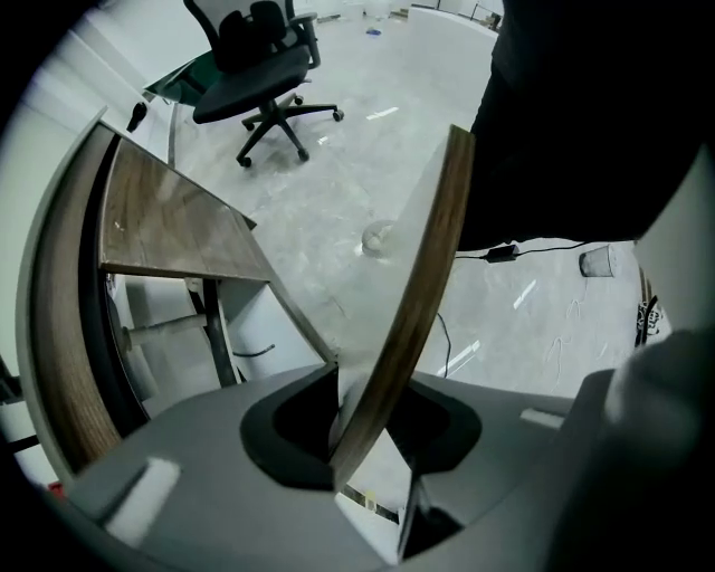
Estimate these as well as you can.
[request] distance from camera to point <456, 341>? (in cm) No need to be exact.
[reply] 62
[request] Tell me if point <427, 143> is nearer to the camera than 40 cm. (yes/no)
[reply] no
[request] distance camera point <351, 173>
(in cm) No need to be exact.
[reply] 70
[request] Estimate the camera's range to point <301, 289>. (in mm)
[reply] 672
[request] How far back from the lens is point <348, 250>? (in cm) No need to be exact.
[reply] 67
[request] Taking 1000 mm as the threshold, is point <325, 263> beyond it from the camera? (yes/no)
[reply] no
